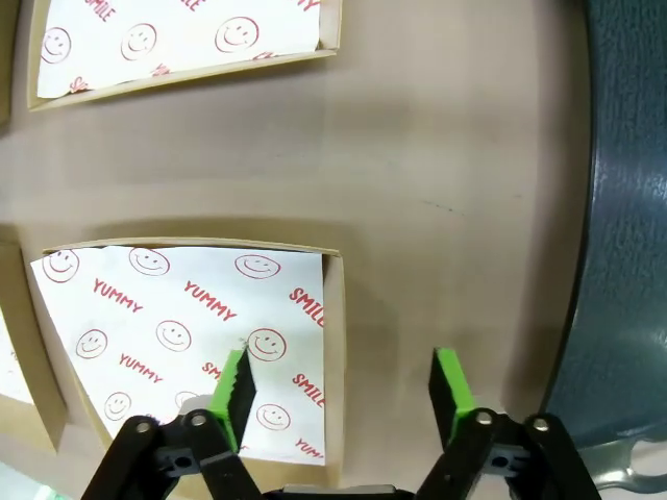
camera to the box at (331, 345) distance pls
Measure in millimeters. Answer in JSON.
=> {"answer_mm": 167}
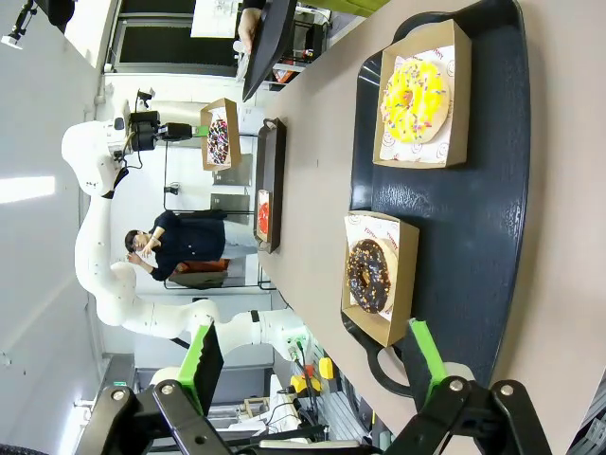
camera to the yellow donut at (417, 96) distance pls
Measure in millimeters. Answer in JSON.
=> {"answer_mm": 307}
